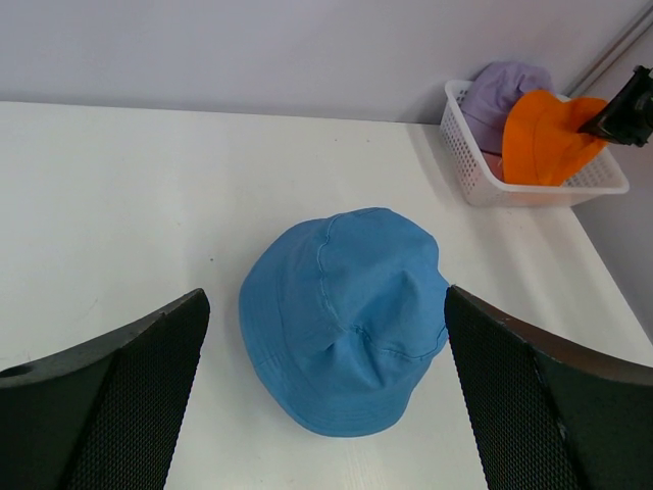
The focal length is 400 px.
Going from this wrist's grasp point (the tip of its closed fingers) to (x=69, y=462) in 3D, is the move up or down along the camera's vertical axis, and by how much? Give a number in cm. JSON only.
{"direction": "down", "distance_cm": 2.2}

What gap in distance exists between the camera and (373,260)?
32.6cm

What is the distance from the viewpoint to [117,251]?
51.5cm

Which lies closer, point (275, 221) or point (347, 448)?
point (347, 448)

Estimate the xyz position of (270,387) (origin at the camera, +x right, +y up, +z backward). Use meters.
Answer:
(-0.057, -0.140, -0.391)

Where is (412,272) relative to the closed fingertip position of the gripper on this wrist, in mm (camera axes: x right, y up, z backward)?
(71, -4, -179)

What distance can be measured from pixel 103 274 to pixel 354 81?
516mm

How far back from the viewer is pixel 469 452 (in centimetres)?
51.2

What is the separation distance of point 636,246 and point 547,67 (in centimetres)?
40.5

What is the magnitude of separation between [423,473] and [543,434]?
47.5cm

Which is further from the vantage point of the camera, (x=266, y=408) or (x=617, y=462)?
(x=266, y=408)

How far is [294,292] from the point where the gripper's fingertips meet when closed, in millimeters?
214

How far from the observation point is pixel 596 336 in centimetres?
68.0

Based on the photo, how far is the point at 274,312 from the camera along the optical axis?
1.276 feet

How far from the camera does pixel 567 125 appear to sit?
685mm

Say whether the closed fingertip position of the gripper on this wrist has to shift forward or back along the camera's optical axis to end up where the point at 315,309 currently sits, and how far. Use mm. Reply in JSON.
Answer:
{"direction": "forward", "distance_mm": 189}

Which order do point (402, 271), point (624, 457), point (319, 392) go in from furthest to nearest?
point (319, 392)
point (402, 271)
point (624, 457)

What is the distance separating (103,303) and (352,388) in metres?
0.32

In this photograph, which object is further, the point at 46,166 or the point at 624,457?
the point at 46,166

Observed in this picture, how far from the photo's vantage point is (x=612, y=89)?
0.82 metres

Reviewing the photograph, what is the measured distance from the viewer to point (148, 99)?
2.131 feet

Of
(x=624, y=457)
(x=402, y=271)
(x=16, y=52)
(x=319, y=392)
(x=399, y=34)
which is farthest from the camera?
(x=399, y=34)

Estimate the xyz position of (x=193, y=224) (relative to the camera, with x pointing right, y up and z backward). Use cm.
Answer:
(-19.2, 3.0, -56.7)

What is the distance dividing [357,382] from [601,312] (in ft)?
1.95

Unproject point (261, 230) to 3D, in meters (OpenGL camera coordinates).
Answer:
(-0.099, 0.022, -0.594)

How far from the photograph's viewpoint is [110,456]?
8.4cm

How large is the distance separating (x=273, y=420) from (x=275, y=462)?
0.149 ft
